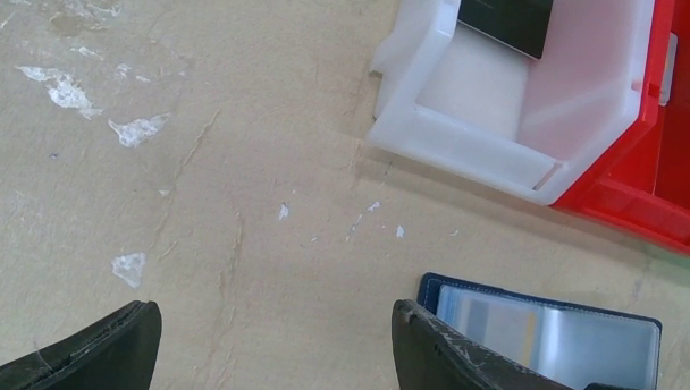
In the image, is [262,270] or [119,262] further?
[262,270]

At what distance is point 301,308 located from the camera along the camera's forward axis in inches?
10.31

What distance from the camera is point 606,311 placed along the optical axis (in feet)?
1.030

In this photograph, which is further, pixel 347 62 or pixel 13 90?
pixel 347 62

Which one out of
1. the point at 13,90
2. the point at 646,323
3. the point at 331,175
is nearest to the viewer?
the point at 13,90

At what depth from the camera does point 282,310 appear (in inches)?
10.14

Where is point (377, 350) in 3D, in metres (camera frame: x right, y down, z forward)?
(0.018, 0.089, 0.275)

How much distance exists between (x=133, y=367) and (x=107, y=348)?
20mm

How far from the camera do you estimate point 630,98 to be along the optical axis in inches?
10.29

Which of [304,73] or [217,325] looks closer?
[217,325]

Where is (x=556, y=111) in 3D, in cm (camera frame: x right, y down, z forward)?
(12.3, -4.8, 30.2)

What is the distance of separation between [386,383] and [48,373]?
0.223 meters

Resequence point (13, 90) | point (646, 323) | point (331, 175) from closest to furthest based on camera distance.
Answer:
point (13, 90) < point (331, 175) < point (646, 323)

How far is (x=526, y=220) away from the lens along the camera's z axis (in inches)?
12.84

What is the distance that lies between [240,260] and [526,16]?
0.777 ft

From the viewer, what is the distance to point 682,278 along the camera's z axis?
0.371 meters

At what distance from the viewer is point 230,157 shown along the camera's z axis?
259 millimetres

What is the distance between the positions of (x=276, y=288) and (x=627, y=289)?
9.82 inches

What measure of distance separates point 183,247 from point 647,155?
33.0 cm

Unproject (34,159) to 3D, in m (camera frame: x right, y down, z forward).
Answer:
(-0.150, -0.018, 0.223)

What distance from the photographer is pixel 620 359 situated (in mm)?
300

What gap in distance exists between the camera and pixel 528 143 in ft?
1.042

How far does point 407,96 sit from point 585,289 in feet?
0.635
